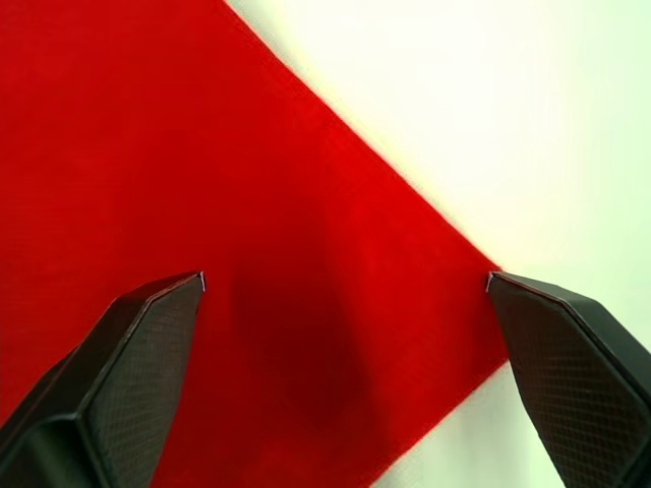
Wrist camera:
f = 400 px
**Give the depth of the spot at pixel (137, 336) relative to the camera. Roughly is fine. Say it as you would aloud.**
Seven centimetres

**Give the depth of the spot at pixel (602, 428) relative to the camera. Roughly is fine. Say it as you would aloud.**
Six centimetres

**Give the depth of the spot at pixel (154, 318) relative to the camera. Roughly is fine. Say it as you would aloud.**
Seven centimetres

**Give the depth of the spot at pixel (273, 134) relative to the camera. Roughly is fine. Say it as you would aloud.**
Eleven centimetres

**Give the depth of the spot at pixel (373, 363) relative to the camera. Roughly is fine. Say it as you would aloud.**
Ten centimetres

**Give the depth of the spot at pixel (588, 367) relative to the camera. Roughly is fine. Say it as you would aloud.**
Six centimetres

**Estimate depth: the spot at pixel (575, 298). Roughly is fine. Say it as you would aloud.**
Seven centimetres

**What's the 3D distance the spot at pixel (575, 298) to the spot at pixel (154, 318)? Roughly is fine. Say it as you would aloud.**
Eight centimetres

